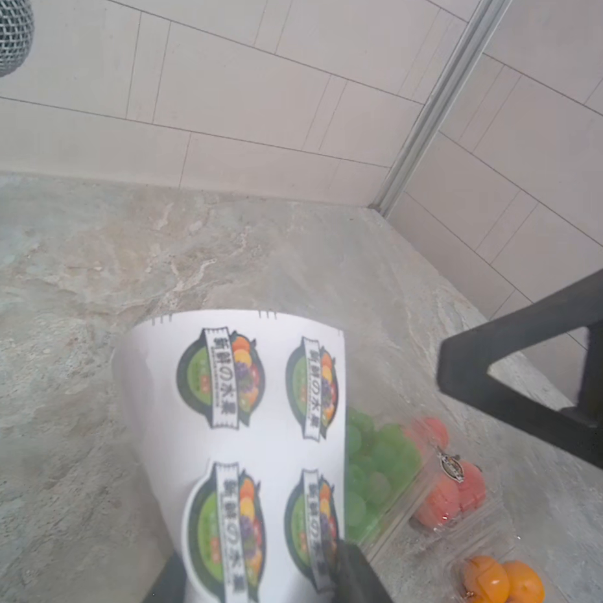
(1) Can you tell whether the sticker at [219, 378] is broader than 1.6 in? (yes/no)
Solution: No
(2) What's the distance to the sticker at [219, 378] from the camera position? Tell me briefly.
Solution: Seen from the camera, the sticker at [219, 378] lies at a depth of 0.091 m.
